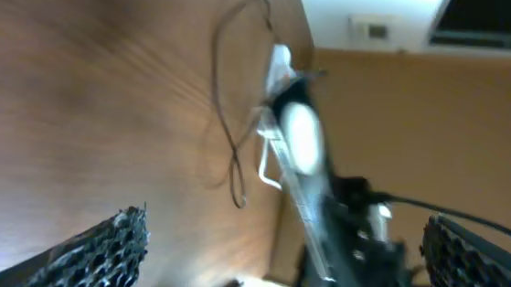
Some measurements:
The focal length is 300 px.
What forward distance along the gripper's axis separates the fingertips from the phone near (299, 143)? No need to be exact. Around 13 centimetres.
